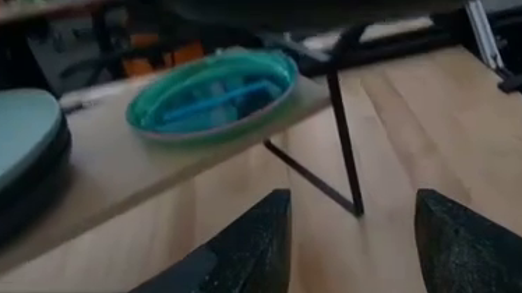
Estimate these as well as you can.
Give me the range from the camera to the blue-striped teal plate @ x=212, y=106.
roughly 407 mm

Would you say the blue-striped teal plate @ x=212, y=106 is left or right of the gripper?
left

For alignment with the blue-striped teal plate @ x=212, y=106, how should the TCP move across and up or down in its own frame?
left 108 mm, down 59 mm

